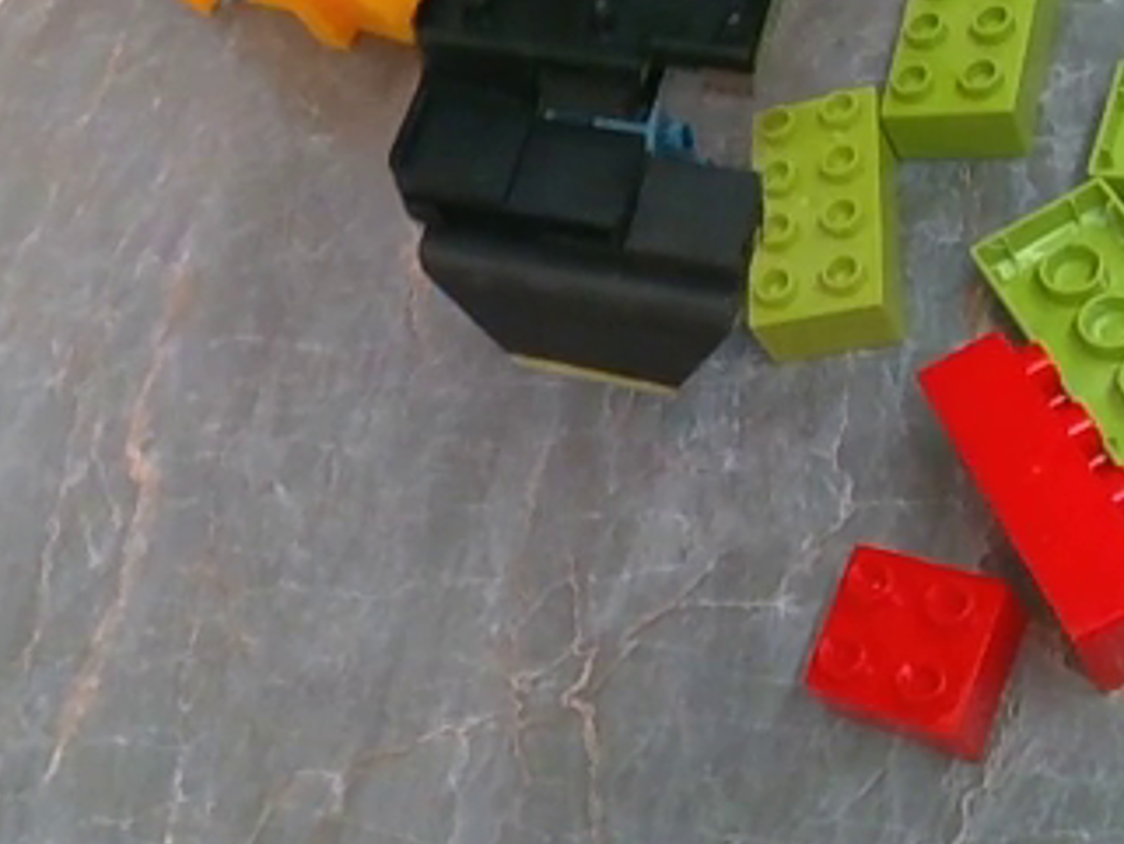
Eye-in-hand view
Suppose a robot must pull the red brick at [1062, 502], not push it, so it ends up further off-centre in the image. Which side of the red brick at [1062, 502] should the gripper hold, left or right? right
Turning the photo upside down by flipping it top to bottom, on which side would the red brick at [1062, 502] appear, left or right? right
